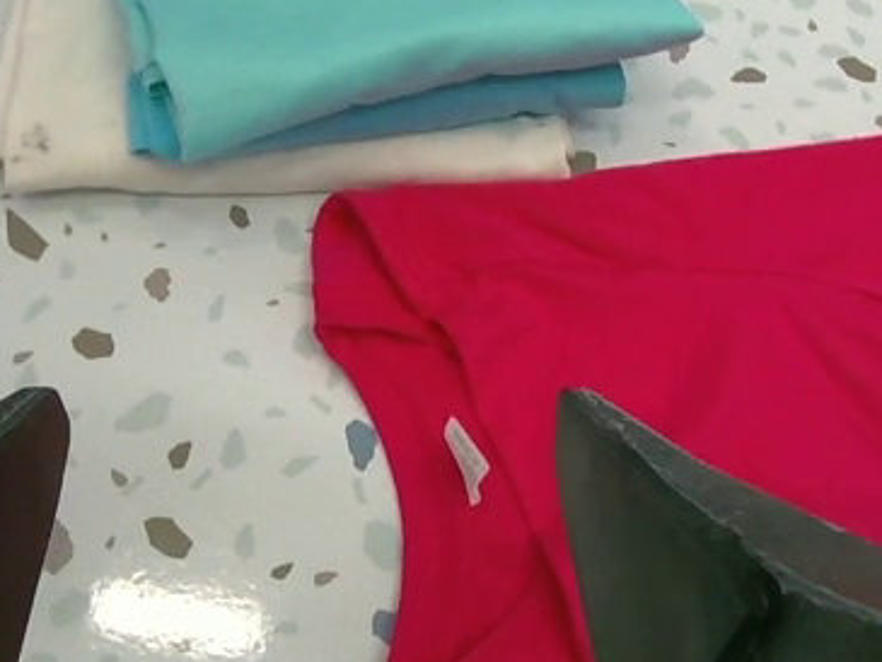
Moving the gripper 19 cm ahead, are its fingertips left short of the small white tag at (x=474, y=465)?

no

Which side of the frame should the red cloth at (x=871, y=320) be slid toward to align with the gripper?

left

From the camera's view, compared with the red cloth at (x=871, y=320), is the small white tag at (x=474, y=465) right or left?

left

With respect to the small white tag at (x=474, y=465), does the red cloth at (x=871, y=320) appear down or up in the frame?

up

